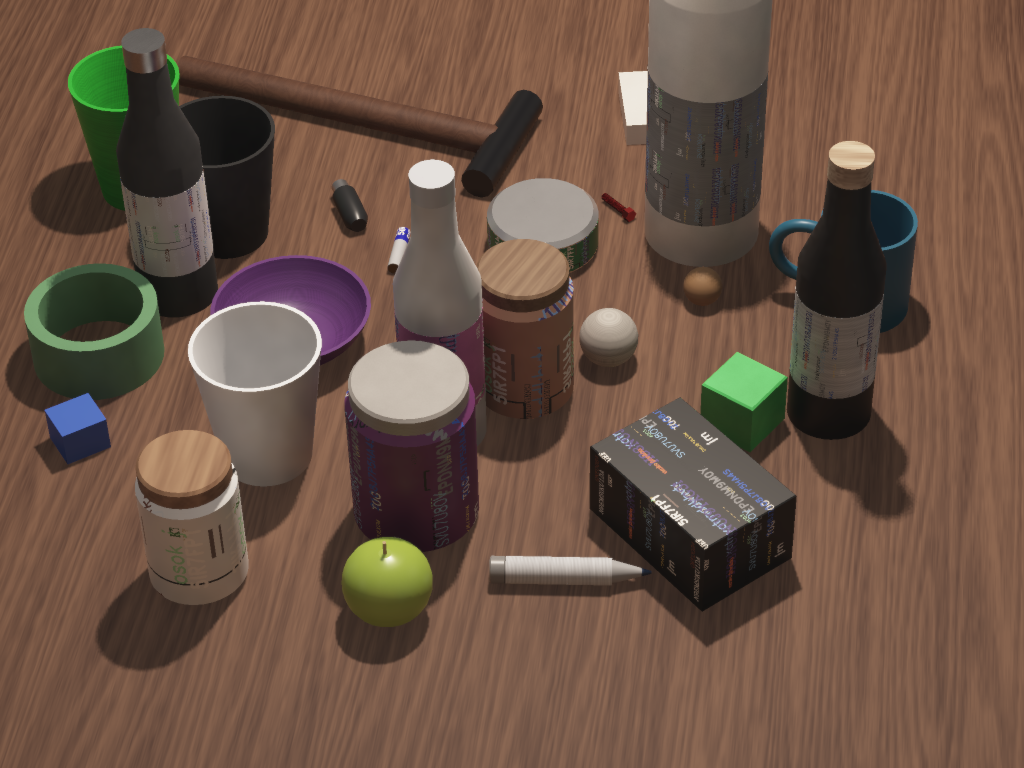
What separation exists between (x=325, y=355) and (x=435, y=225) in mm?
198

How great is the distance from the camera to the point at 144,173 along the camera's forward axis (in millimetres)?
1842

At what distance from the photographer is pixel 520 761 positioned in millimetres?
1623

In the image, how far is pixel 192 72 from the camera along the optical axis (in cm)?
212.4

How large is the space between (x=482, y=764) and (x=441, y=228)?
1.148 ft

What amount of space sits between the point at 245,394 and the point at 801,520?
1.273 feet

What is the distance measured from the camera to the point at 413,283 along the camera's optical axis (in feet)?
5.655

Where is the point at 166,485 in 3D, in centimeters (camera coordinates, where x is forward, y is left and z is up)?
(165.5, 22.1, -6.5)

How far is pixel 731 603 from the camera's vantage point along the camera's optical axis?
1.716 meters

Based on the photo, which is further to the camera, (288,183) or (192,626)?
(288,183)

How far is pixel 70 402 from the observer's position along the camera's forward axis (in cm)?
183.0

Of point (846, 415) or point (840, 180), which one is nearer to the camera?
point (840, 180)

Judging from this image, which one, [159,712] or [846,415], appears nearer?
[159,712]

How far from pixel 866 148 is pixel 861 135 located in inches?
15.38

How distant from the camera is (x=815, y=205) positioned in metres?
2.017

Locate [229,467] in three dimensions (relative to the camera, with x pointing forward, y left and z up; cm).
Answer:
(166.9, 18.2, -5.4)

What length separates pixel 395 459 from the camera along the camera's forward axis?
1.688 m
